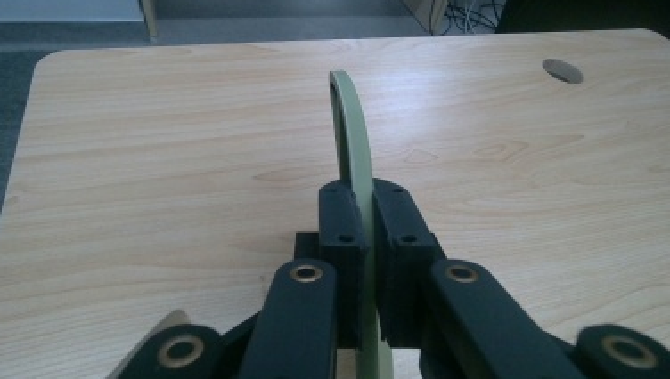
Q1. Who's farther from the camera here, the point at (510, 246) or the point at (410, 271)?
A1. point at (510, 246)

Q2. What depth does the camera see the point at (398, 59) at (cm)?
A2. 42.4

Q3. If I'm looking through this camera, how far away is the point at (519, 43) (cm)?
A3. 49.4

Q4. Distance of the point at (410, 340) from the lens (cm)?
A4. 8.3

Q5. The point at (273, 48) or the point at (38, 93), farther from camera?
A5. point at (273, 48)

